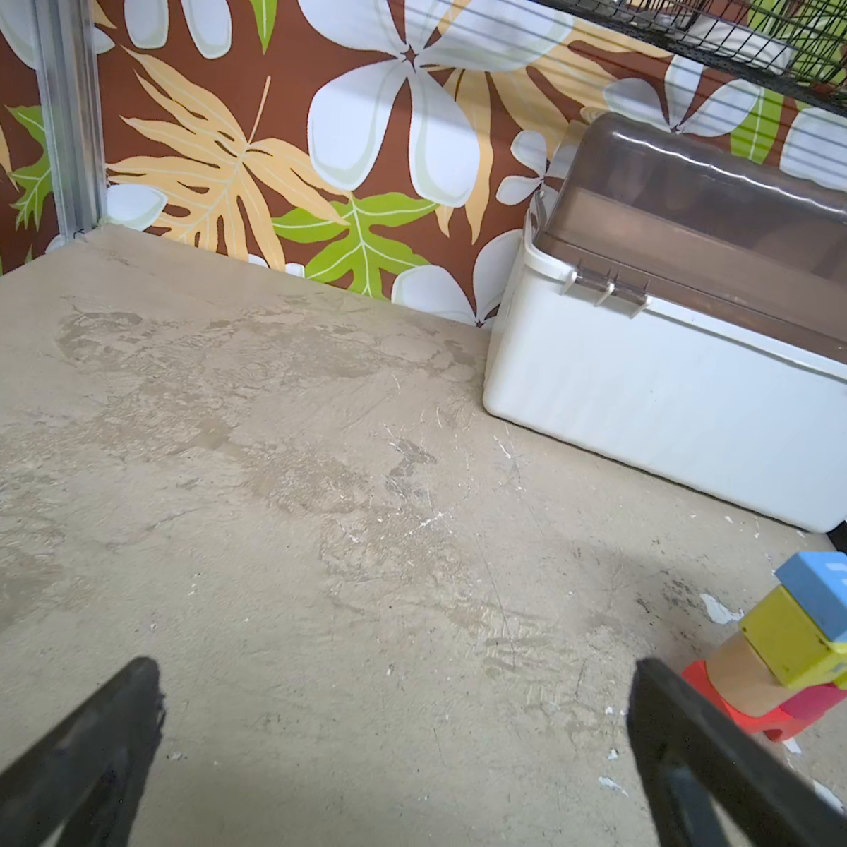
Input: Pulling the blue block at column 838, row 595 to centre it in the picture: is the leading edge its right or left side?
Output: Left.
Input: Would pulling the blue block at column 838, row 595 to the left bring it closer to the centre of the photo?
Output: Yes.
